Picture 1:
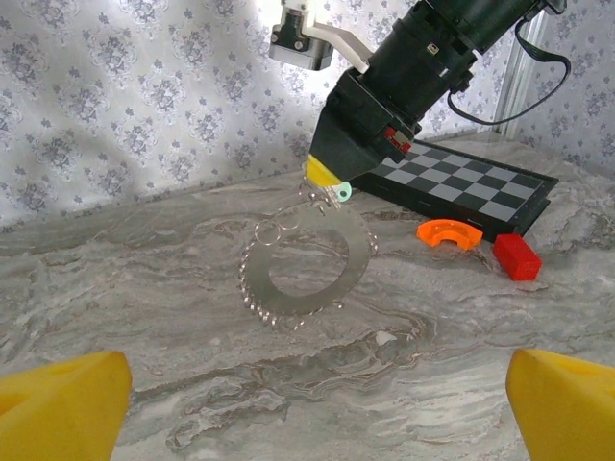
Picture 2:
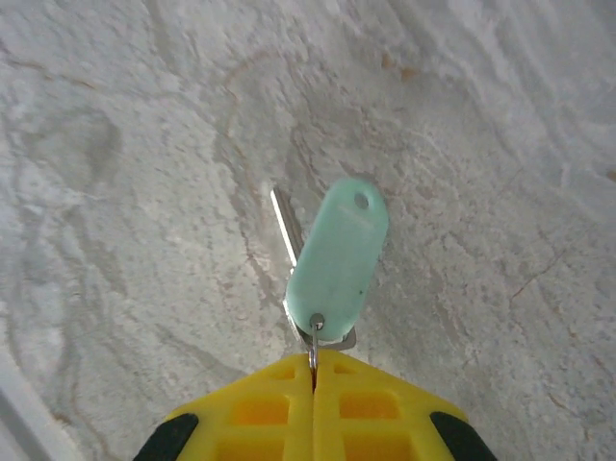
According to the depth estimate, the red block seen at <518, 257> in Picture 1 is 0.463 m from the camera.
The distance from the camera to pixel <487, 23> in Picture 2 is 0.113 m.
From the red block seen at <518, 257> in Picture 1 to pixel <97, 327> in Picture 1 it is 0.501 m.
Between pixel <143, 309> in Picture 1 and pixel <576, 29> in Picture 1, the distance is 0.941 m.
